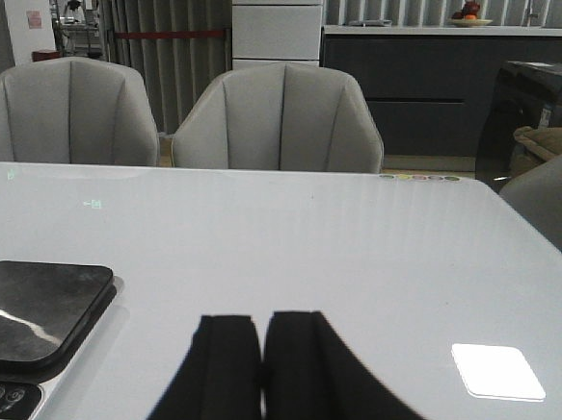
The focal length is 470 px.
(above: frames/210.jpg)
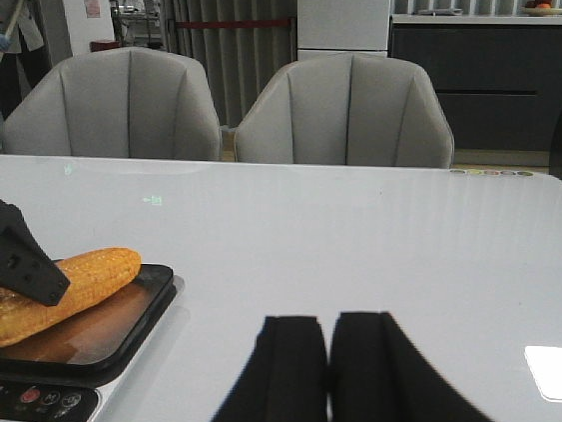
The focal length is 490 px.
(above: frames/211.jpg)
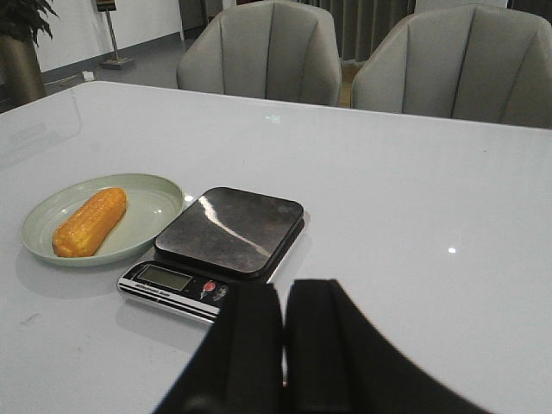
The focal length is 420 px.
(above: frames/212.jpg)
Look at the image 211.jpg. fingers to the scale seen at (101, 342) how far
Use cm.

29.8cm

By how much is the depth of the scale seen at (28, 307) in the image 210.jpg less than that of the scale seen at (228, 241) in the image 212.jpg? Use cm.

6.1cm

